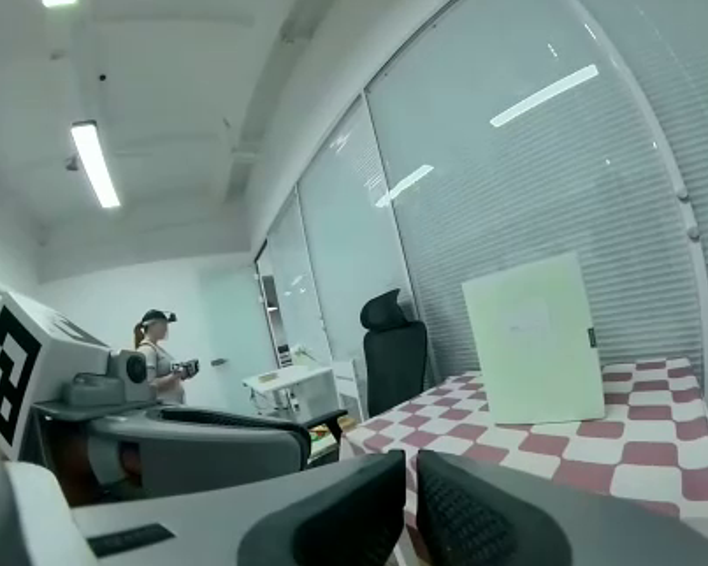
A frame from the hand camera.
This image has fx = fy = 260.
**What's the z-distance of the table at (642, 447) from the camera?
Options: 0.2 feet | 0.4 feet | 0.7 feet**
0.7 feet

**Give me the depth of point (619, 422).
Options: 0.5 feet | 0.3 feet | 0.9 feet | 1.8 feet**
0.9 feet

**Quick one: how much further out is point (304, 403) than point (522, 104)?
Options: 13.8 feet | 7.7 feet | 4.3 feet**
4.3 feet

